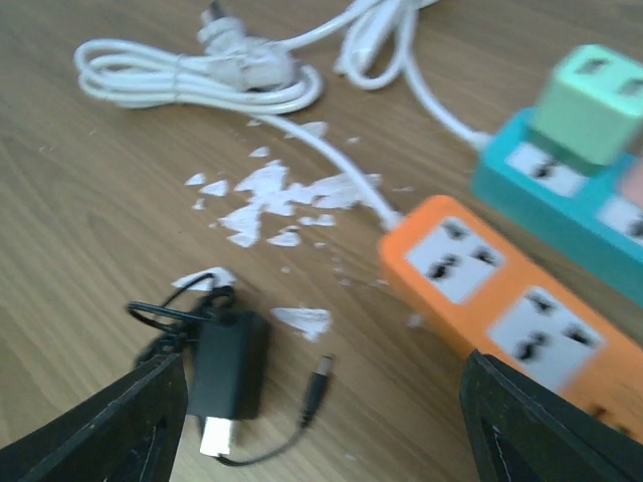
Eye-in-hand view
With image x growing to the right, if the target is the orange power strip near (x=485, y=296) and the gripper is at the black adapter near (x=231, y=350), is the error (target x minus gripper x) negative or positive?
positive
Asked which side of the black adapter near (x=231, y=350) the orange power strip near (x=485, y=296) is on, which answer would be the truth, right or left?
right
